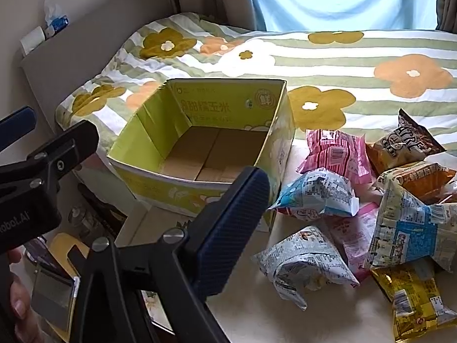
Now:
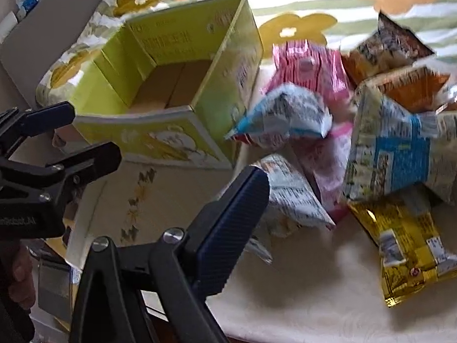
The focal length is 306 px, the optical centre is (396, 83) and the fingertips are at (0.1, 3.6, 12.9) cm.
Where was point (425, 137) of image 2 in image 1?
[434, 223]
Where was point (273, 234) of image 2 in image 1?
[307, 288]
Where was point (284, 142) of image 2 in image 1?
[318, 216]
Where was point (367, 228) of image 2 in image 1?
[384, 287]
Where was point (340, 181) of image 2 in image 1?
[365, 251]
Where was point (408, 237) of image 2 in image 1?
[416, 295]
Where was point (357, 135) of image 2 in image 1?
[382, 219]
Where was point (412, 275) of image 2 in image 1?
[418, 323]
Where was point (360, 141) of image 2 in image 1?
[384, 223]
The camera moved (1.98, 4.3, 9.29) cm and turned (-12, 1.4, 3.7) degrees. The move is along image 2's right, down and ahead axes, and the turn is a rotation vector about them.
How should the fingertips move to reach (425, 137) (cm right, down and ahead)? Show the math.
In image 1: (434, 223)
Lens distortion: too large to triangulate
Estimated depth ≈ 28.7 cm
Right of the camera ≈ 2.8 cm
Down from the camera ≈ 5.2 cm
Offset = (right, down, depth) − fingertips = (2.8, 5.2, 28.7) − (0.1, 3.6, 12.9) = (2.7, 1.6, 15.8) cm
Between the fingers? no
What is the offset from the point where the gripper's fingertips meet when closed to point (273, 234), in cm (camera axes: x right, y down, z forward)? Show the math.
In image 1: (307, 288)
Lens distortion: large, but it has little effect on this depth
Without the rotation = (307, 288) rotated by (12, -1.4, -3.7) degrees = (319, 211)
Disparity in x = 319 − 273 = 46 px
Pixels from centre = 319 − 396 = -77 px
Depth = (focal length × move right − pixels from centre × move ahead) / disparity = (306 × 1.98 − (-77) × 9.29) / 46 = (605.88 − (-715.33)) / 46 = 1321.21 / 46 = 28.7 cm
Right of the camera ≈ -13.5 cm
Down from the camera ≈ 16.6 cm
Offset = (right, down, depth) − fingertips = (-13.5, 16.6, 28.7) − (0.1, 3.6, 12.9) = (-13.6, 13.0, 15.8) cm
Between the fingers? no
